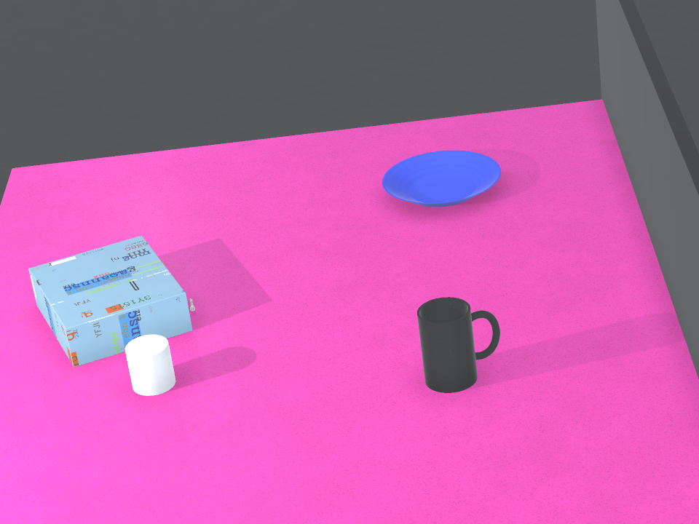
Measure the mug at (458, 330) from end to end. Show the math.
True size: about 11.7 cm
Edges: (455, 298), (466, 389)
Size in the image = sqrt((466 - 455)^2 + (389 - 298)^2) = 92 px
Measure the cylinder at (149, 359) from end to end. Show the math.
True size: about 7.9 cm
Edges: (144, 335), (156, 394)
Size in the image = sqrt((156 - 144)^2 + (394 - 335)^2) = 60 px
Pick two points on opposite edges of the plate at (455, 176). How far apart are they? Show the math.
True size: about 18.1 cm
Edges: (382, 184), (500, 172)
Size in the image = sqrt((500 - 382)^2 + (184 - 172)^2) = 119 px
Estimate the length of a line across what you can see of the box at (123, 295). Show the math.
True size: about 19.4 cm
Edges: (46, 319), (175, 279)
Size in the image = sqrt((175 - 46)^2 + (319 - 279)^2) = 135 px
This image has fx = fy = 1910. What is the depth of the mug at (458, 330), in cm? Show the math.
Distance = focal length * true size / size in the image = 1910 * 11.7 / 92 = 242.9 cm
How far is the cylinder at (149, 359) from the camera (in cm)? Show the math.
Distance = focal length * true size / size in the image = 1910 * 7.9 / 60 = 251.5 cm
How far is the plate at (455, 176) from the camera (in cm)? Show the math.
Distance = focal length * true size / size in the image = 1910 * 18.1 / 119 = 290.5 cm
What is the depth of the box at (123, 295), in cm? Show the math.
Distance = focal length * true size / size in the image = 1910 * 19.4 / 135 = 274.5 cm
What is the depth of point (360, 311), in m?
2.634
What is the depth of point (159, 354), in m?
2.481
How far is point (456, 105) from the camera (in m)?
5.329
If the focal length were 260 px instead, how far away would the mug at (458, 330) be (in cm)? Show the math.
Distance = focal length * true size / size in the image = 260 * 11.7 / 92 = 33.1 cm
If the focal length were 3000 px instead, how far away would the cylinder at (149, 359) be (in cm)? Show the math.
Distance = focal length * true size / size in the image = 3000 * 7.9 / 60 = 395.0 cm
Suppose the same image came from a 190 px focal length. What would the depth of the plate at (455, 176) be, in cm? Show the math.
Distance = focal length * true size / size in the image = 190 * 18.1 / 119 = 28.9 cm
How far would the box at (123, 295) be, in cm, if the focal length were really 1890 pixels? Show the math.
Distance = focal length * true size / size in the image = 1890 * 19.4 / 135 = 271.6 cm
